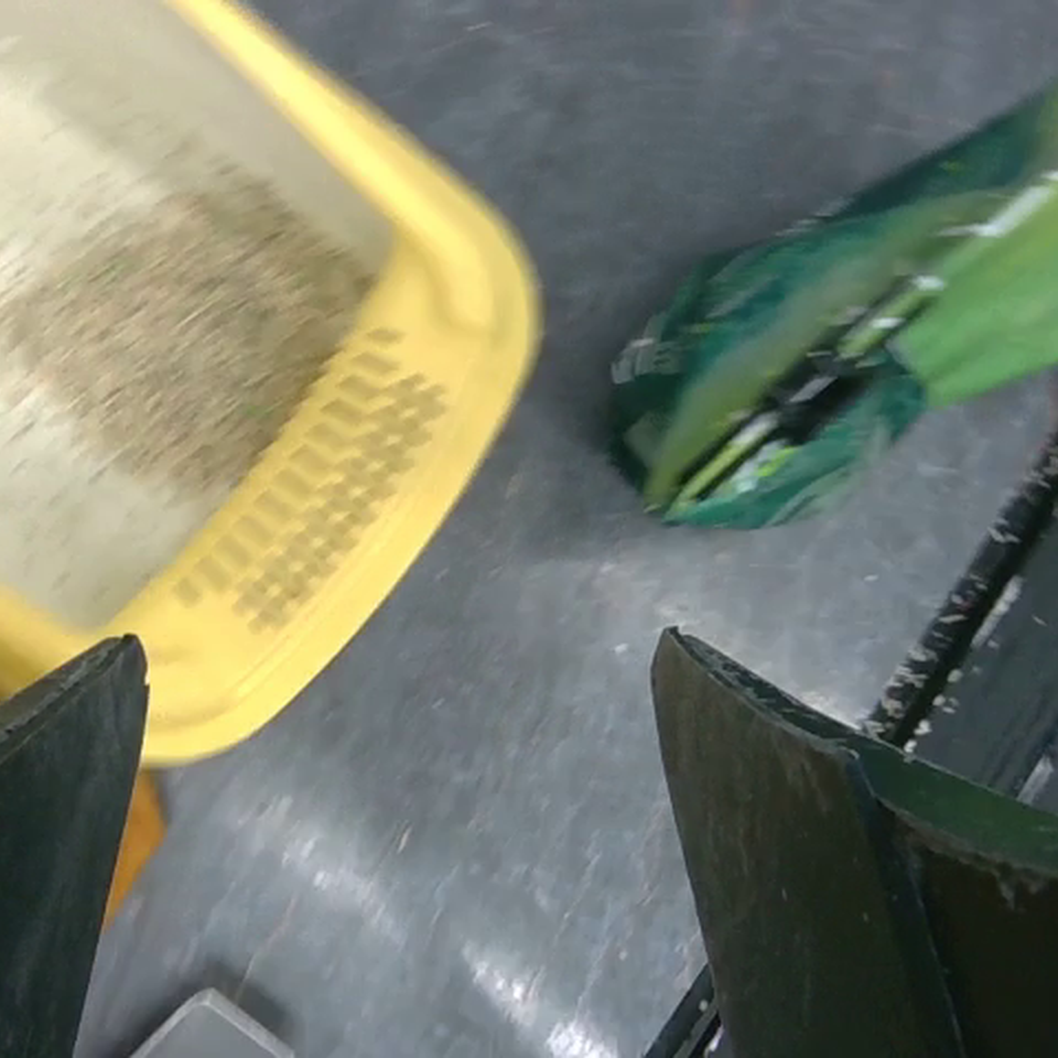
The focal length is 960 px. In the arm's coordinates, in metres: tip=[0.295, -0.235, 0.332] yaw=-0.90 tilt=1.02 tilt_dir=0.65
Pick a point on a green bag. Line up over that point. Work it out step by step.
Green bag: at (1048, 241)
Where the gripper would land: (384, 659)
Gap right in the image ≈ 0.216 m
Gap up in the image ≈ 0.134 m
Image right, in the arm's axes = (cos(yaw), sin(yaw)) = (cos(-0.90), sin(-0.90)) = (0.622, -0.783)
Image up, in the arm's axes = (-sin(yaw), cos(yaw)) = (0.783, 0.622)
Move = gap right × image right + gap up × image up = 0.216 × (0.622, -0.783) + 0.134 × (0.783, 0.622) = (0.239, -0.086) m
Target = tip + move = (0.295, -0.235) + (0.239, -0.086) = (0.534, -0.321) m
Length of the move = √(0.239² + (-0.086)²) = 0.254 m
Lined up already (within 0.02 m)? 0.254 ≥ 0.02, so no
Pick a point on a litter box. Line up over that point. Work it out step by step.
Litter box: at (29, 285)
Where the gripper would land: (384, 659)
Gap right in the image ≈ -0.177 m
Gap up in the image ≈ 0.186 m
Image right, in the arm's axes = (cos(yaw), sin(yaw)) = (cos(-0.90), sin(-0.90)) = (0.622, -0.783)
Image up, in the arm's axes = (-sin(yaw), cos(yaw)) = (0.783, 0.622)
Move = gap right × image right + gap up × image up = -0.177 × (0.622, -0.783) + 0.186 × (0.783, 0.622) = (0.036, 0.254) m
Target = tip + move = (0.295, -0.235) + (0.036, 0.254) = (0.331, 0.019) m
Length of the move = √(0.036² + 0.254²) = 0.257 m
Lined up already (within 0.02 m)? 0.257 ≥ 0.02, so no
